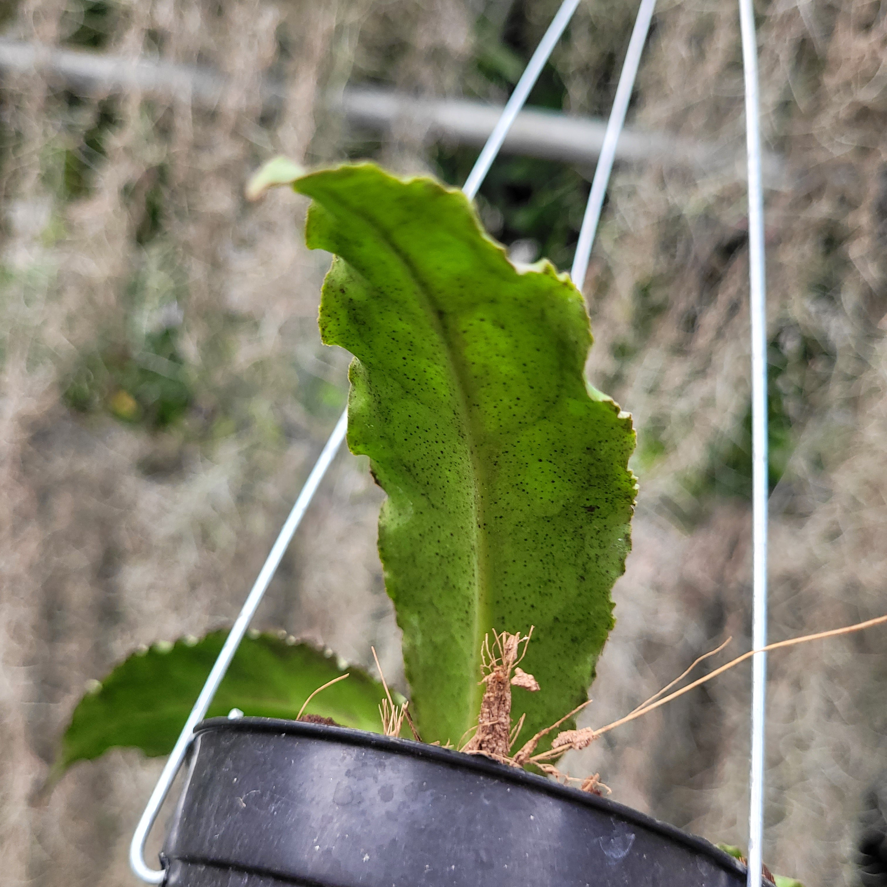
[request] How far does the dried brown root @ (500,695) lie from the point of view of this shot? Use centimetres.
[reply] Close to 26.0 cm.
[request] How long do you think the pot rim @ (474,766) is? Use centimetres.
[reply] Probably 11.7 cm.
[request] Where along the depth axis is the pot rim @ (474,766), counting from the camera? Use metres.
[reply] 0.237 m.
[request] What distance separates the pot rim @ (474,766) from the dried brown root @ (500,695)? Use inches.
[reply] The distance is about 1.0 in.
